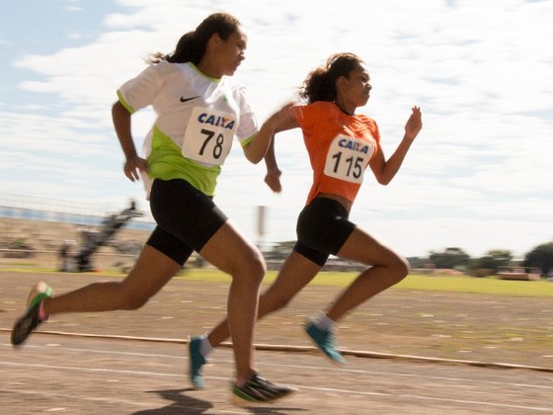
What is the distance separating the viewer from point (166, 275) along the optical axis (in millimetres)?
5515

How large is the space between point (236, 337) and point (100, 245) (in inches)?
1399

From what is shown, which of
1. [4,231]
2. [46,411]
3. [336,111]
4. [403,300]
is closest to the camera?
[46,411]

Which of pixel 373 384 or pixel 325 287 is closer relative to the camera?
pixel 373 384

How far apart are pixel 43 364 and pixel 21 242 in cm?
5099

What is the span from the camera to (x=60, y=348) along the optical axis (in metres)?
7.92

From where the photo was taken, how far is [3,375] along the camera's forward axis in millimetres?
5903

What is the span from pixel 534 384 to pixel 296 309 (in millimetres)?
8975

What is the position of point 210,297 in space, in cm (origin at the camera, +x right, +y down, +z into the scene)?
(-119, 164, 1849)

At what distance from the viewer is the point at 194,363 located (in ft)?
18.5

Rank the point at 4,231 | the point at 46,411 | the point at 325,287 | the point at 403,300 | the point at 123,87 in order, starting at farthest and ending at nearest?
the point at 4,231 → the point at 325,287 → the point at 403,300 → the point at 123,87 → the point at 46,411

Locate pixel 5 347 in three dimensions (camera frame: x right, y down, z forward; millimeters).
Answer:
(-2118, 1092, 7934)

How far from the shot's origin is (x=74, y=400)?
16.1 ft

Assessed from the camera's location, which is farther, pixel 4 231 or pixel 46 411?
pixel 4 231

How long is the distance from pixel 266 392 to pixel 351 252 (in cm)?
149

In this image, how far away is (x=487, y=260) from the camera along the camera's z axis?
2331 inches

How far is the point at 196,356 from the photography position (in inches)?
223

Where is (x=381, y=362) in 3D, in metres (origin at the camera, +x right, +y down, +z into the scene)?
(0.79, 1.15, 7.60)

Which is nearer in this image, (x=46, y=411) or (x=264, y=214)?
(x=46, y=411)

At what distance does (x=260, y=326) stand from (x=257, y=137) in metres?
5.84

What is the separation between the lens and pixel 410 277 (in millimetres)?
44137

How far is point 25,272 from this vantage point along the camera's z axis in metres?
32.6

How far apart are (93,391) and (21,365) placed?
1.48 meters
